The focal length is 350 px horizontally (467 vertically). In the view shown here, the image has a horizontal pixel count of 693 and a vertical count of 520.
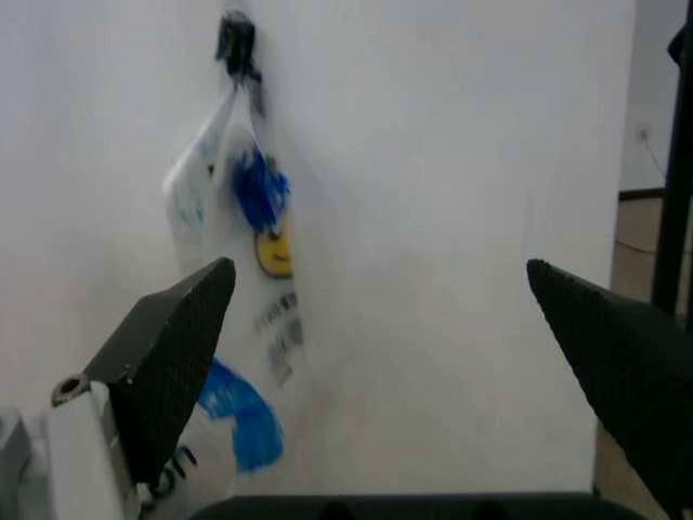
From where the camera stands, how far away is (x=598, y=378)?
9.1cm

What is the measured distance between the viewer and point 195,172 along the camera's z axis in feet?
1.657

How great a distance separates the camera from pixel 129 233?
553 mm

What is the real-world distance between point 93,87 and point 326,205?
1.203ft

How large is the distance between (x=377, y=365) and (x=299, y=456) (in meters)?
0.188

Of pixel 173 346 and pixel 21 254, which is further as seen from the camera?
pixel 21 254

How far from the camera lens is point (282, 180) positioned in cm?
51.1

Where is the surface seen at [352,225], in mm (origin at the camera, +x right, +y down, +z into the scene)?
(16, -42, 516)

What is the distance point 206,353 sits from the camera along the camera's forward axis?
0.100m

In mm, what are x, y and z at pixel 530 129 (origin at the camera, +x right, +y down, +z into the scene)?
(253, -135, 467)

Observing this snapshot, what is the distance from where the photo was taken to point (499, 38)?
45.0 cm

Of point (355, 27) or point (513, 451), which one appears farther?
point (513, 451)

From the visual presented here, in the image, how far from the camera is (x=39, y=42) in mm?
507

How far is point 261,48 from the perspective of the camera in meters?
0.480

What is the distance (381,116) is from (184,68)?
0.283 m

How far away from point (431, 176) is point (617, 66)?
253mm

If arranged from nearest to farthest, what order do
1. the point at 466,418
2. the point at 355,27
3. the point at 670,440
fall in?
the point at 670,440 < the point at 355,27 < the point at 466,418

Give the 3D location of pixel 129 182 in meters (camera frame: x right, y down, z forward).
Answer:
(-0.326, -0.094, 0.537)

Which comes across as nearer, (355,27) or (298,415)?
(355,27)

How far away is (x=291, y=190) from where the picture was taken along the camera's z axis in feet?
1.688

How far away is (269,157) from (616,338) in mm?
473

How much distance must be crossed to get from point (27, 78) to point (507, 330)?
76.9 centimetres

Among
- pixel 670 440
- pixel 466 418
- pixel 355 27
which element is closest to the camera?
pixel 670 440
